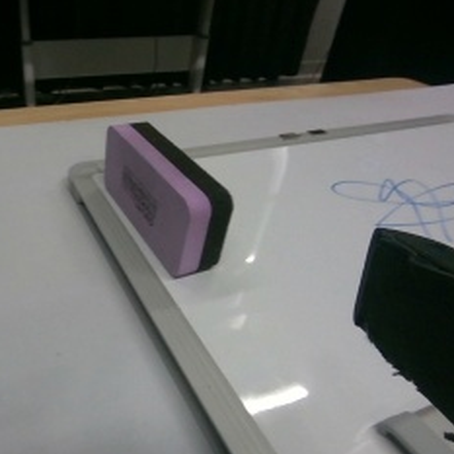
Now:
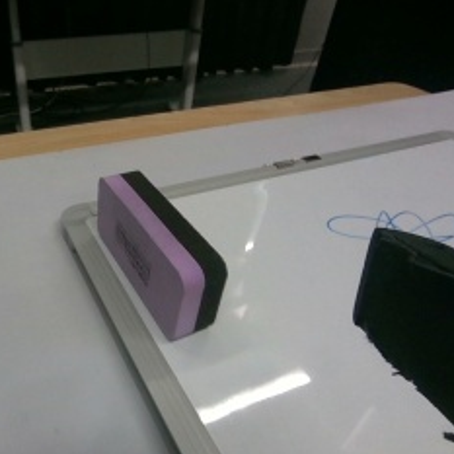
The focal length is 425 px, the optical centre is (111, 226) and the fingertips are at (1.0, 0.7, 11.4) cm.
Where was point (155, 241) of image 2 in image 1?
[162, 175]
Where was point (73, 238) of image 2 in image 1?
[80, 190]
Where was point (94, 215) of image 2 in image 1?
[101, 171]
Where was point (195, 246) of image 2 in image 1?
[202, 180]
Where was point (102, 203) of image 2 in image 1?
[110, 151]
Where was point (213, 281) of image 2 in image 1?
[219, 212]
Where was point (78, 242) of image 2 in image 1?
[85, 194]
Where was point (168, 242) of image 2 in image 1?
[176, 177]
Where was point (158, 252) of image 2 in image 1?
[165, 185]
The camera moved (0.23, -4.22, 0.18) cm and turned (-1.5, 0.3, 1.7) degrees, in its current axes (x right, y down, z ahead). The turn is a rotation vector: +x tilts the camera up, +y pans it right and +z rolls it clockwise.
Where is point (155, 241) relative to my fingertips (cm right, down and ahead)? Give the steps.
In image 1: (162, 175)
Lens distortion: small
Corrected for the turn = (162, 175) rotated by (1.5, -0.3, -1.7) degrees = (158, 162)
Parallax in y = 162 − 241 = -79 px
Pixels from centre = 162 − 226 = -64 px
Depth = (focal length × move down − pixels from centre × move ahead) ÷ parallax = (425 × (-4.22) − (-64) × 0.18) ÷ (-79) = (-1793.5 − (-11.52)) ÷ (-79) = -1781.98 ÷ (-79) = 22.6 cm
Right of the camera = (x − centre x) × depth ÷ focal length = (155 − 111) × 22.6 ÷ 425 = 2.3 cm
Down from the camera = (y − centre y) × depth ÷ focal length = (241 − 226) × 22.6 ÷ 425 = 0.8 cm
Offset = (right, down, depth) − fingertips = (2.3, 0.8, 22.6) − (1.0, 0.7, 11.4) = (1.3, 0.1, 11.2) cm
Between the fingers? no
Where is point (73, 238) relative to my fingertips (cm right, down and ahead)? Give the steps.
In image 1: (80, 190)
Lens distortion: small
Corrected for the turn = (80, 190) rotated by (1.5, -0.3, -1.7) degrees = (76, 180)
Parallax in y = 180 − 238 = -58 px
Pixels from centre = 180 − 226 = -46 px
Depth = (focal length × move down − pixels from centre × move ahead) ÷ parallax = (425 × (-4.22) − (-46) × 0.18) ÷ (-58) = (-1793.5 − (-8.28)) ÷ (-58) = -1785.22 ÷ (-58) = 30.8 cm
Right of the camera = (x − centre x) × depth ÷ focal length = (73 − 111) × 30.8 ÷ 425 = -2.8 cm
Down from the camera = (y − centre y) × depth ÷ focal length = (238 − 226) × 30.8 ÷ 425 = 0.9 cm
Offset = (right, down, depth) − fingertips = (-2.8, 0.9, 30.8) − (1.0, 0.7, 11.4) = (-3.8, 0.2, 19.4) cm
Between the fingers? no
